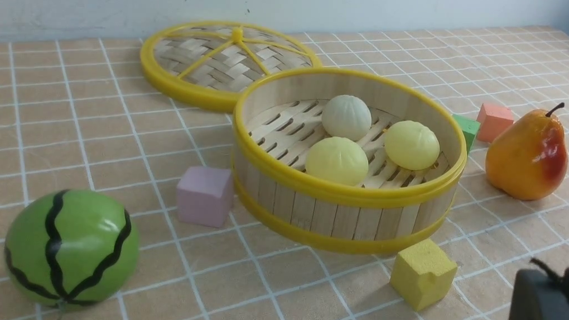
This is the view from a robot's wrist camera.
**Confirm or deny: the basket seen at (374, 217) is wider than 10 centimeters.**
Yes.

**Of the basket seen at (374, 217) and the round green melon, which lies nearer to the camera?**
The round green melon.

